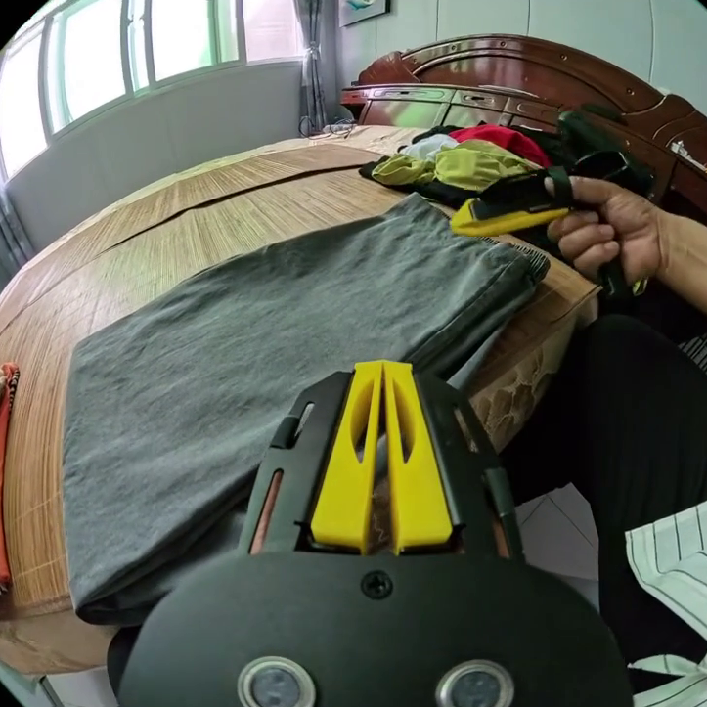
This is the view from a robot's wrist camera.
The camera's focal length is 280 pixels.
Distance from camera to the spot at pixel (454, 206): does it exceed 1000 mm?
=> No.
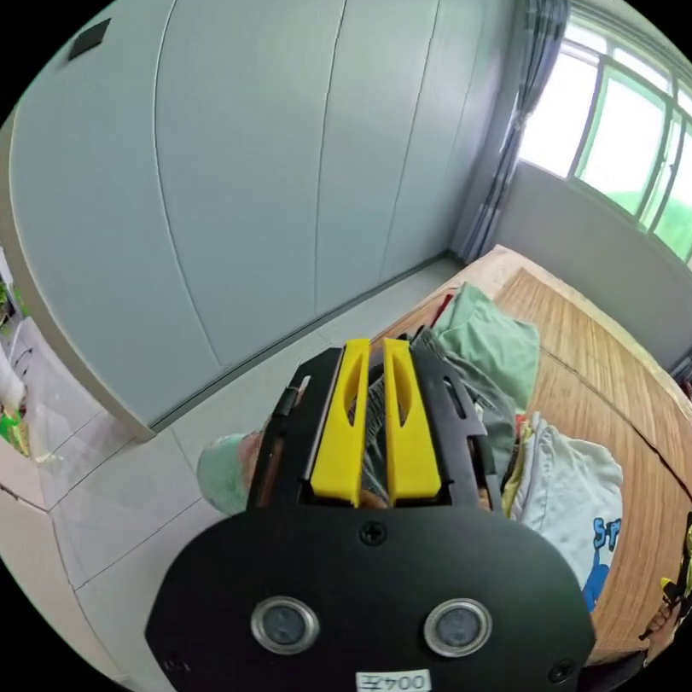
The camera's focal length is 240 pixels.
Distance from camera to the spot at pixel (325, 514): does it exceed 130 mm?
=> No.
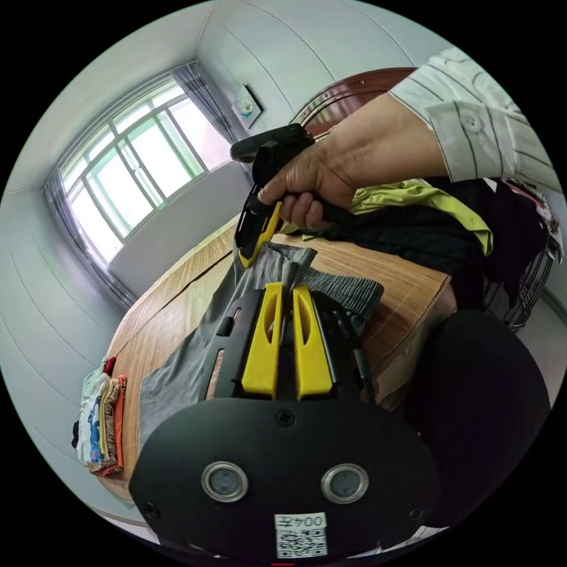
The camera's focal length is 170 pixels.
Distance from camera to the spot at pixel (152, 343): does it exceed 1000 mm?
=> No.
